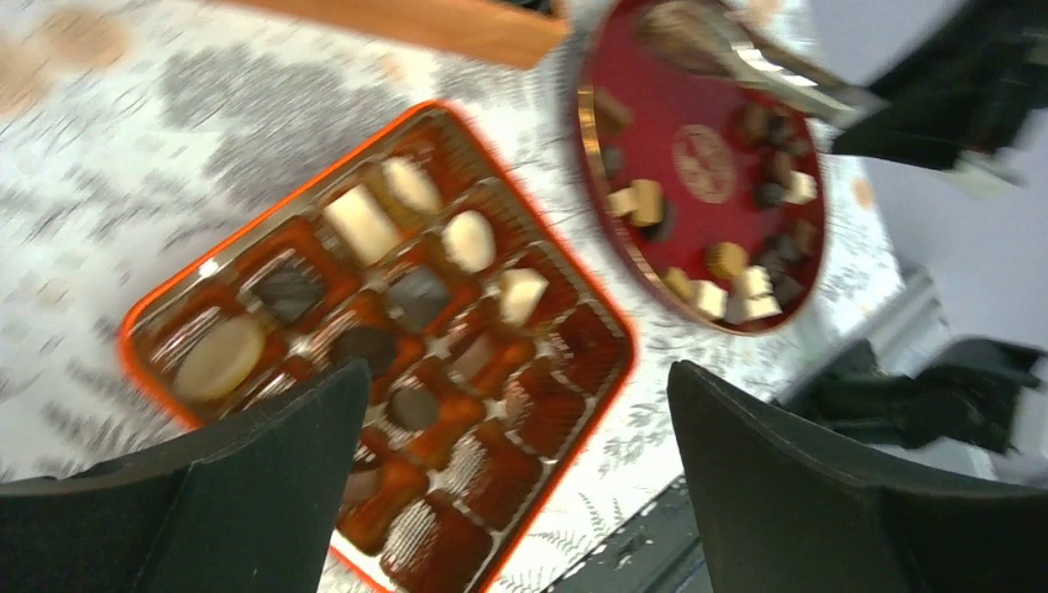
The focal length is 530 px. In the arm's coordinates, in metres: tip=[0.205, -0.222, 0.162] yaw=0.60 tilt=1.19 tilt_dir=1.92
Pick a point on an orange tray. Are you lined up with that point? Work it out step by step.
Orange tray: at (426, 538)
Spot straight below the gripper: (382, 394)
Error right in the image ≈ 0.030 m
Error up in the image ≈ -0.068 m
Image right, in the arm's axes = (cos(yaw), sin(yaw)) = (cos(0.60), sin(0.60)) = (0.825, 0.565)
Image up, in the arm's axes = (-sin(yaw), cos(yaw)) = (-0.565, 0.825)
Move = error right × image right + error up × image up = 0.030 × (0.825, 0.565) + (-0.068) × (-0.565, 0.825) = (0.063, -0.039) m
Target = tip + move = (0.205, -0.222) + (0.063, -0.039) = (0.268, -0.261) m
Distance to move = √(0.063² + (-0.039)²) = 0.074 m
Lined up (within 0.02 m)? 0.074 ≥ 0.02, so no
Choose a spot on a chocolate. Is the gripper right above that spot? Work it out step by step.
Chocolate: at (365, 342)
Spot straight below the gripper: (382, 394)
Error right in the image ≈ -0.009 m
Error up in the image ≈ 0.024 m
Image right, in the arm's axes = (cos(yaw), sin(yaw)) = (cos(0.60), sin(0.60)) = (0.825, 0.565)
Image up, in the arm's axes = (-sin(yaw), cos(yaw)) = (-0.565, 0.825)
Move = error right × image right + error up × image up = -0.009 × (0.825, 0.565) + 0.024 × (-0.565, 0.825) = (-0.021, 0.015) m
Target = tip + move = (0.205, -0.222) + (-0.021, 0.015) = (0.184, -0.207) m
Distance to move = √((-0.021)² + 0.015²) = 0.026 m
Lined up (within 0.02 m)? 0.026 ≥ 0.02, so no
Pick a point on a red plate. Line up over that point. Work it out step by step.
Red plate: at (679, 138)
Spot straight below the gripper: (382, 394)
Error right in the image ≈ 0.241 m
Error up in the image ≈ 0.221 m
Image right, in the arm's axes = (cos(yaw), sin(yaw)) = (cos(0.60), sin(0.60)) = (0.825, 0.565)
Image up, in the arm's axes = (-sin(yaw), cos(yaw)) = (-0.565, 0.825)
Move = error right × image right + error up × image up = 0.241 × (0.825, 0.565) + 0.221 × (-0.565, 0.825) = (0.074, 0.318) m
Target = tip + move = (0.205, -0.222) + (0.074, 0.318) = (0.279, 0.096) m
Distance to move = √(0.074² + 0.318²) = 0.326 m
Lined up before the move (within 0.02 m)? 0.326 ≥ 0.02, so no
